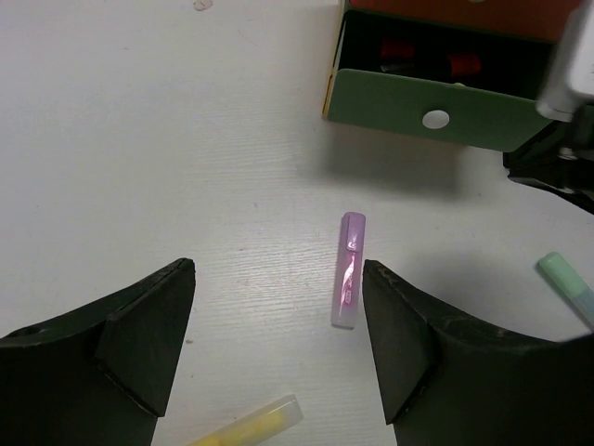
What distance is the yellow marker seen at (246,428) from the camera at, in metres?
0.31
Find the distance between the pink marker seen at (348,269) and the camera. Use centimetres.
36
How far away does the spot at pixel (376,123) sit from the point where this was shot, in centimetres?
33
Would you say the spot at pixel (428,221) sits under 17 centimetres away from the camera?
No
